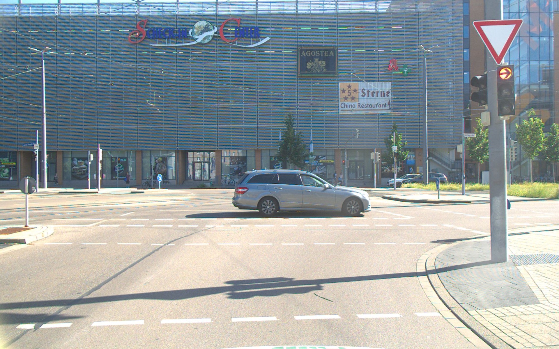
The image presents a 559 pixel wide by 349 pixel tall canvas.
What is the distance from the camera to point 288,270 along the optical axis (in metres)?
7.54

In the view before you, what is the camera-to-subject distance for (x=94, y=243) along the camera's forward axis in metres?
9.67

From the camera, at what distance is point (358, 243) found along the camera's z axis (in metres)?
10.3

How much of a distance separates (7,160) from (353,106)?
47220 millimetres

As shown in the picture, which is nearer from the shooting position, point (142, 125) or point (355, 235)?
point (355, 235)

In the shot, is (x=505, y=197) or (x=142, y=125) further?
(x=142, y=125)

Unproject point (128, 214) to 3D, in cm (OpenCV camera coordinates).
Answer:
(-531, 139, 1606)

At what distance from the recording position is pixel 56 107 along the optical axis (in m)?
63.0

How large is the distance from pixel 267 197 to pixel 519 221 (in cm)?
789

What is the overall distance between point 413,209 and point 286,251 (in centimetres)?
1058

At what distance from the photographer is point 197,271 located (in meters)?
7.30

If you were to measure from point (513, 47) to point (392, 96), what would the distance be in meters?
55.8

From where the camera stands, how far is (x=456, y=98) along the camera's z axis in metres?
62.3

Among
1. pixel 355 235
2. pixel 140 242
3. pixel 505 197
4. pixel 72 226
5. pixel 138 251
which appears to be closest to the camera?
pixel 138 251

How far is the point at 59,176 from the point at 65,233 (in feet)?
190

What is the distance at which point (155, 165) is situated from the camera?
179 ft

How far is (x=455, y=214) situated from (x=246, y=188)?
292 inches

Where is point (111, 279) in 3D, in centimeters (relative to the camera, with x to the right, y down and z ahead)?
(-244, 146, 667)

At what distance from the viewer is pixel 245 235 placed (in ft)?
36.9

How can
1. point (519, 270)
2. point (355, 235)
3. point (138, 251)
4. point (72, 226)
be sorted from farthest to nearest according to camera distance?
point (72, 226) > point (355, 235) > point (138, 251) > point (519, 270)

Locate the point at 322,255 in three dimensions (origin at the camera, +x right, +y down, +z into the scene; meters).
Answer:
(0.72, 1.49, 8.79)

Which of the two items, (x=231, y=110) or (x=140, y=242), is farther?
(x=231, y=110)

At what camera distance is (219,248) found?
9396 mm
